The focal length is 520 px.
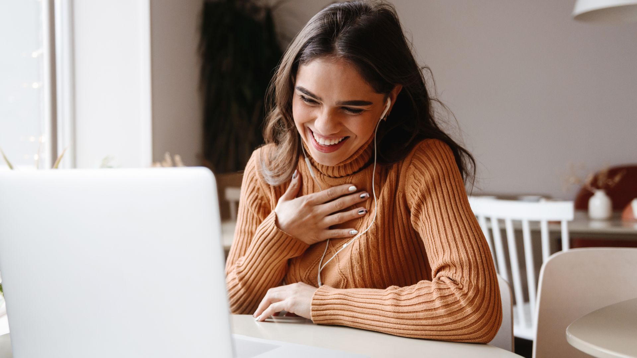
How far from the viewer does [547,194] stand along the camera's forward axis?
3.38m

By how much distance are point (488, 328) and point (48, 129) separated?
2.17 m

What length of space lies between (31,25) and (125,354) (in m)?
2.20

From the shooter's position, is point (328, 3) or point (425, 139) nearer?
point (425, 139)

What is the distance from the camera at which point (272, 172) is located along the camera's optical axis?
1.18m

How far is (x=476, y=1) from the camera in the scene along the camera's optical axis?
3465mm

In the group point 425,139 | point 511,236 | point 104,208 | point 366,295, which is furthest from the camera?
point 511,236

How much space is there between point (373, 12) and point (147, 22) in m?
1.92

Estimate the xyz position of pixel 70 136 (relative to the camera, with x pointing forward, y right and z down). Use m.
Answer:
(2.52, -1.20, -0.21)

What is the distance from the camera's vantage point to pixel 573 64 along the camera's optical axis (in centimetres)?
330

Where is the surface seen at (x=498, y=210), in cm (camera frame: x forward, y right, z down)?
(208, 72, 13)

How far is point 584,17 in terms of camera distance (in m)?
2.06

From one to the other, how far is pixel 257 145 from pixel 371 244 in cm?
242

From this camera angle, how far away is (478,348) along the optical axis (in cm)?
81

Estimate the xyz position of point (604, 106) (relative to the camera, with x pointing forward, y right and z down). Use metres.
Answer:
(3.25, 1.79, -0.46)

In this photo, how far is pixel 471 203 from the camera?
2.25 m

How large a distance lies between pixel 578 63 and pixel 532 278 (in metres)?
1.86

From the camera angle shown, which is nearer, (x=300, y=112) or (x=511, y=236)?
(x=300, y=112)

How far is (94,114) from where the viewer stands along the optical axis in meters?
2.59

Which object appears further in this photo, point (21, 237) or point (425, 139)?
point (425, 139)

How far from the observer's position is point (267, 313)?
945mm

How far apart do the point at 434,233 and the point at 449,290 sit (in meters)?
0.12

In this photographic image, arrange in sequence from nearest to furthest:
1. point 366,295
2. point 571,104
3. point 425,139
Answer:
point 366,295
point 425,139
point 571,104
